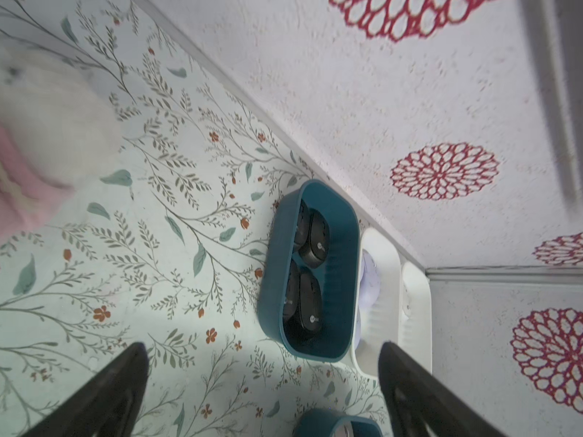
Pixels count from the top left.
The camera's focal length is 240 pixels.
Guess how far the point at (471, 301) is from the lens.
~813 millimetres
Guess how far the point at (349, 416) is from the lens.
~383 millimetres
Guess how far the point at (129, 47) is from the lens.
~281 millimetres
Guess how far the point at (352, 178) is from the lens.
~584 millimetres
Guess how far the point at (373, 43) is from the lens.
~337 millimetres
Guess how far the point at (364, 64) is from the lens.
~360 millimetres
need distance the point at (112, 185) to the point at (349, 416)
~444 millimetres
